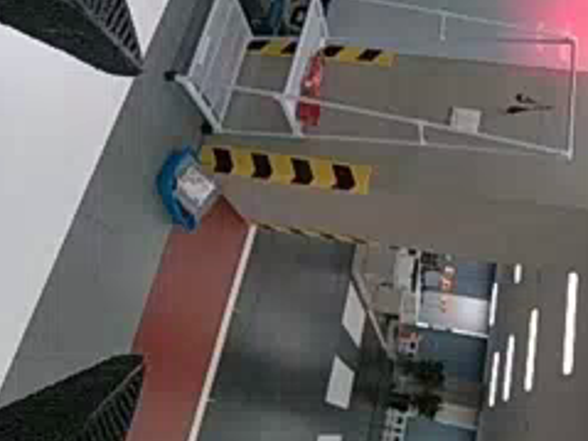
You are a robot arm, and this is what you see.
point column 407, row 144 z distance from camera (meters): 2.14
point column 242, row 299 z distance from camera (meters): 3.36
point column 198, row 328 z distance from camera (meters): 2.81
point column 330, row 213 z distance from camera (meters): 2.70
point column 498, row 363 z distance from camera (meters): 11.13
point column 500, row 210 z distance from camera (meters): 2.20
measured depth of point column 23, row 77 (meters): 0.49
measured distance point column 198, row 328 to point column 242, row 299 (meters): 0.57
